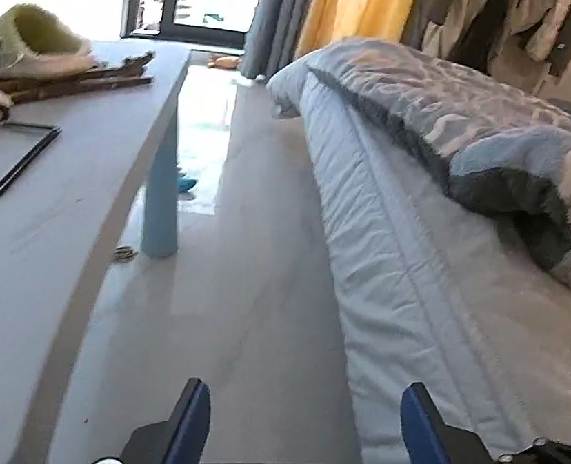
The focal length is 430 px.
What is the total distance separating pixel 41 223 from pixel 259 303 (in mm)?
626

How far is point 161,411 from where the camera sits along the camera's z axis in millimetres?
643

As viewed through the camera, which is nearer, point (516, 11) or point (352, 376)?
point (352, 376)

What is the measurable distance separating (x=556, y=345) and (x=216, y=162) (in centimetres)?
111.1

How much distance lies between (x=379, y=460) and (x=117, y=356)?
1.660 ft

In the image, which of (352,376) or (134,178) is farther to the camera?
(352,376)

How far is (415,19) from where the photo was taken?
171.9cm

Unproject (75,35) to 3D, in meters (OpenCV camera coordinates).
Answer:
(-0.277, -0.268, 0.471)

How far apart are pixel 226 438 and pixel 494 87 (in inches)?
41.74

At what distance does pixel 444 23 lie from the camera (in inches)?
61.31

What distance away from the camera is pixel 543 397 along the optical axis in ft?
0.917

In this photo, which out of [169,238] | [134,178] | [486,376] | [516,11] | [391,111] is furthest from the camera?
[516,11]

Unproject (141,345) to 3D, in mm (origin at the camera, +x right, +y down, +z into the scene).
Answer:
(-272, 205, 738)

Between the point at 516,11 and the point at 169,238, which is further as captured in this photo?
the point at 516,11

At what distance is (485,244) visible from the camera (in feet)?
1.411

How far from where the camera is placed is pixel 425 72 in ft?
2.922

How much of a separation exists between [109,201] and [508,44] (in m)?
2.219

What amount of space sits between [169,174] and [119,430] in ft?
1.622

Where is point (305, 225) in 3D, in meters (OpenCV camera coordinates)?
(0.052, -0.017, 1.124)

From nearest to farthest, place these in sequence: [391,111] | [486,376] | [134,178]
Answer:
1. [486,376]
2. [134,178]
3. [391,111]

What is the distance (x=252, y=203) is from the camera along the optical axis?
1.151 meters

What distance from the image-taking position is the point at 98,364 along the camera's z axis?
0.684m

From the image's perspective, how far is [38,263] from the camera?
0.261 metres
